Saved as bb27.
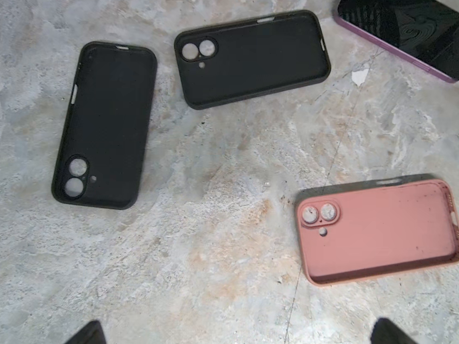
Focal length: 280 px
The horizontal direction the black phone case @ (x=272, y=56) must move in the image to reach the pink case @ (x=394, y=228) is right.
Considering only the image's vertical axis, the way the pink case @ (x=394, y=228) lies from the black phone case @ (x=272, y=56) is down.
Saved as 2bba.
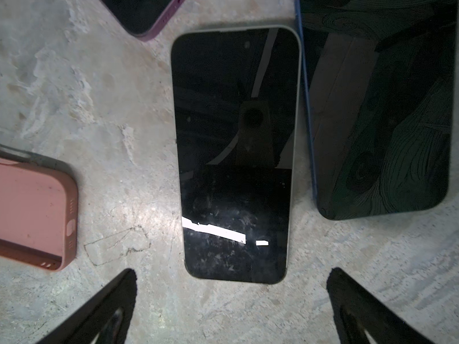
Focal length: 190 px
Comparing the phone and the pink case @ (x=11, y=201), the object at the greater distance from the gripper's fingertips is the pink case.
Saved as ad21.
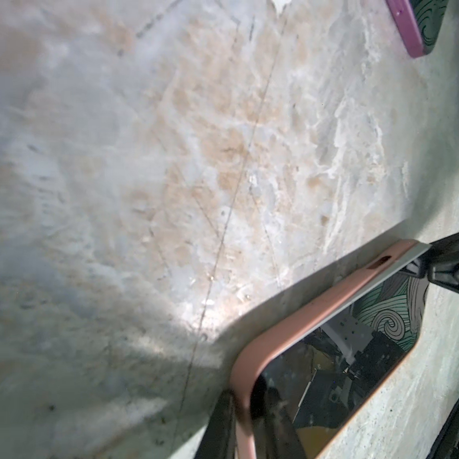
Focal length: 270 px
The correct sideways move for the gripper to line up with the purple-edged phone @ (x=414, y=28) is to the right.
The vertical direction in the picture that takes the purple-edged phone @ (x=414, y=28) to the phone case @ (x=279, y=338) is down.
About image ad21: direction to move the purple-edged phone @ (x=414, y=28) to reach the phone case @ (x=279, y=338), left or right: left
